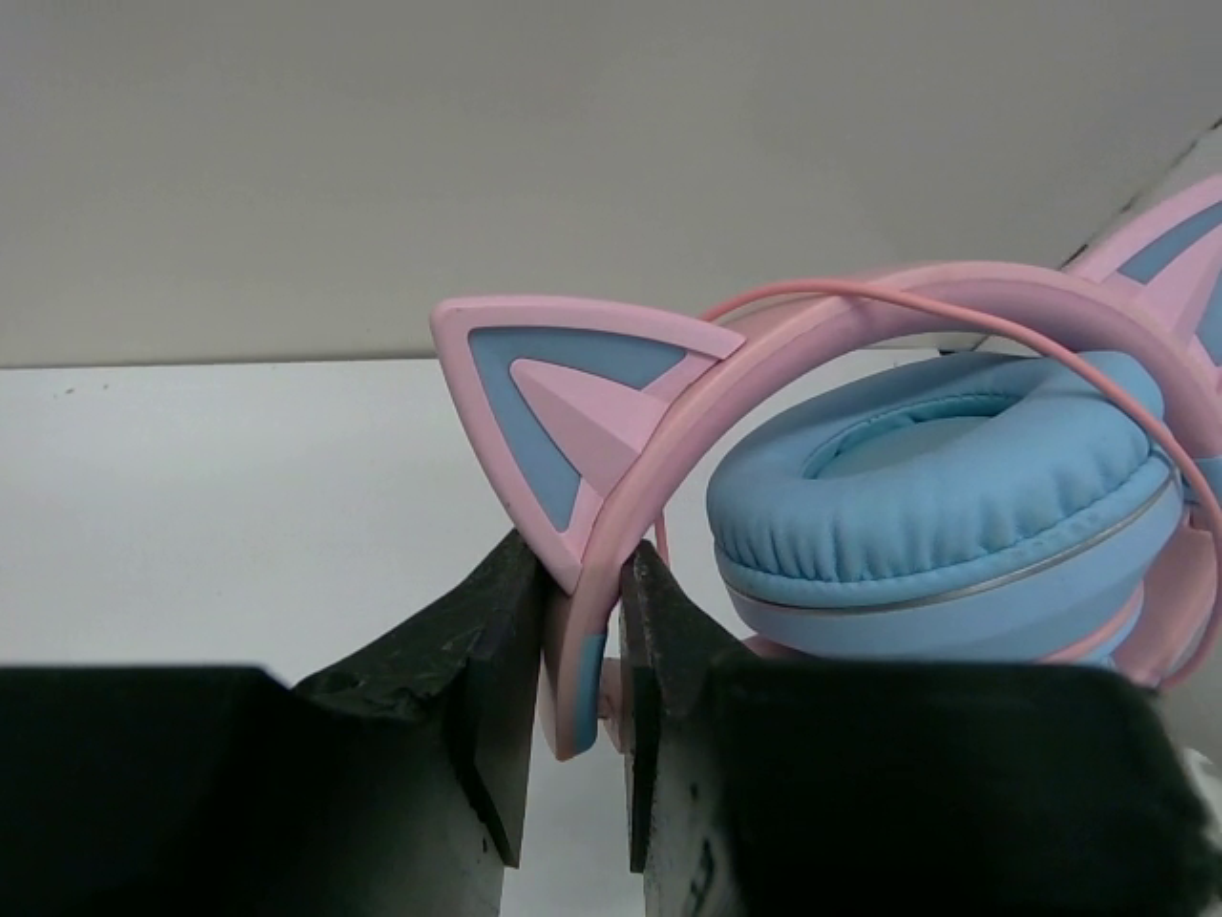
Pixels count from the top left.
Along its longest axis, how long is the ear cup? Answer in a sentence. It measures roughly 0.081 metres.
